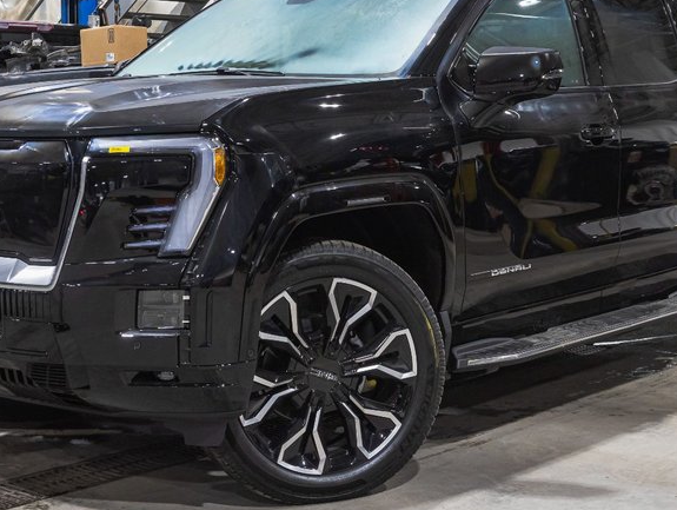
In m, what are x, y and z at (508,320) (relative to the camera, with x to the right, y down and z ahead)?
(0.59, 0.23, 4.38)

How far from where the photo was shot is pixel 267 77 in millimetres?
4220

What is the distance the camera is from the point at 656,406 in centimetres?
501

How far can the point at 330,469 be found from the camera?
12.5ft

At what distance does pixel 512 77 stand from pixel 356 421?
4.01 feet

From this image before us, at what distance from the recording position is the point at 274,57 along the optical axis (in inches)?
177

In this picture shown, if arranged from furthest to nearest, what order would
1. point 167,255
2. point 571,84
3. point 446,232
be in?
point 571,84 > point 446,232 > point 167,255

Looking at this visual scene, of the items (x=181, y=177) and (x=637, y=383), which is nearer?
(x=181, y=177)

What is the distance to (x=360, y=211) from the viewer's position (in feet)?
12.9

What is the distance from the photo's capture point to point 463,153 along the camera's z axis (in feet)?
13.3

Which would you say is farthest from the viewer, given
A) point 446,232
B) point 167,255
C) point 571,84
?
point 571,84

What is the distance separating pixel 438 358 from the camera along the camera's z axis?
393 centimetres

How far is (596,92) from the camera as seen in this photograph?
15.6 ft

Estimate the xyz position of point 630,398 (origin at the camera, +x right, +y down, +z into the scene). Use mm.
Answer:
(1195, 587, 5163)

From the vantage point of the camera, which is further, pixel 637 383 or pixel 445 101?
pixel 637 383

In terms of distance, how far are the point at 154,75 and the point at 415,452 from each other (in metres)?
1.64

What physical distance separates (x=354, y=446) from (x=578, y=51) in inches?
74.5

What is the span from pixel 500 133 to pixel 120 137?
4.55 feet

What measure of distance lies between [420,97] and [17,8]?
44.6 ft

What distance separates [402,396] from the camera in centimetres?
391

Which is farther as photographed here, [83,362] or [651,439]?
[651,439]

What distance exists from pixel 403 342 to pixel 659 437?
125 cm

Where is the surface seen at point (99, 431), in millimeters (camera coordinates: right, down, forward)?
(-873, 645, 4620)
